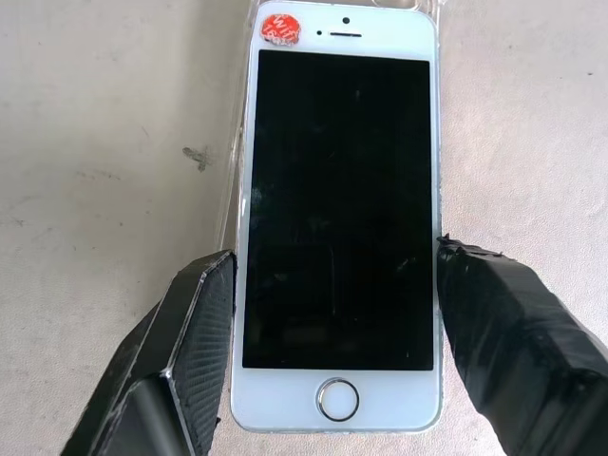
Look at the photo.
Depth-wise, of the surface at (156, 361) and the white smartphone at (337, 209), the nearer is the surface at (156, 361).
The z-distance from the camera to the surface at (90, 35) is 11.9 centimetres.
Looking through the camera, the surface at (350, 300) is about 9.4 centimetres away.
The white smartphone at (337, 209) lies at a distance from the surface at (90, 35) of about 9.8 centimetres.
